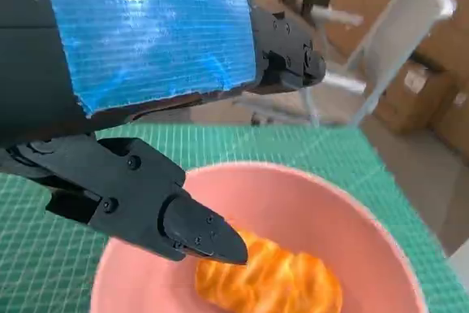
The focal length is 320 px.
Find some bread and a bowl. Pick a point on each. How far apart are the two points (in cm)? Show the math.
Bread: at (272, 285), depth ≈ 23.1 cm
Bowl: at (369, 230), depth ≈ 24.1 cm
Offset in the image plane ≈ 8.3 cm
Depth offset = 24.1 − 23.1 = 1.0 cm
Distance = √(offset in the image plane² + depth offset²) = √(8.3² + 1.0²) = 8.4 cm
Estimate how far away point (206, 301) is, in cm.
25.6
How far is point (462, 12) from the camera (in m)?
1.627
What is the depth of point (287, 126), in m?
0.484
